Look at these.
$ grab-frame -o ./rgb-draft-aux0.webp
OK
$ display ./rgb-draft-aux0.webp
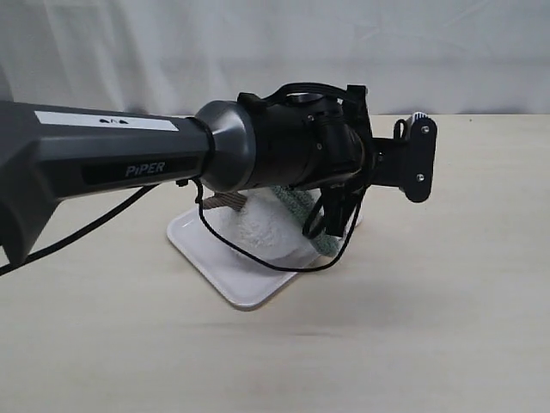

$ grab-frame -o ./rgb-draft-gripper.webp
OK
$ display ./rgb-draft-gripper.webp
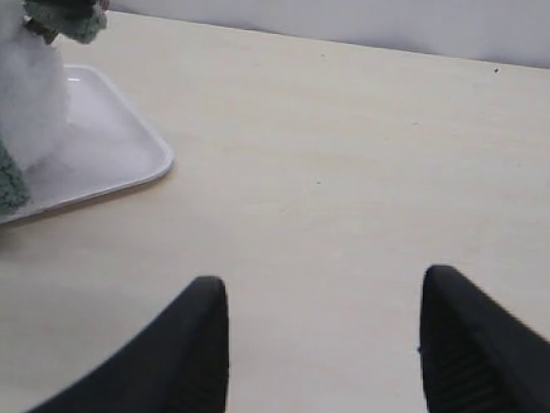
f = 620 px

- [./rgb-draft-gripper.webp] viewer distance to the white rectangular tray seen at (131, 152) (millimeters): 475
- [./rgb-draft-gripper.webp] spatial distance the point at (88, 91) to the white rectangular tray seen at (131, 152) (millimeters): 105
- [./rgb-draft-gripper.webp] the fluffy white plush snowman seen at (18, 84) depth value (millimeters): 378
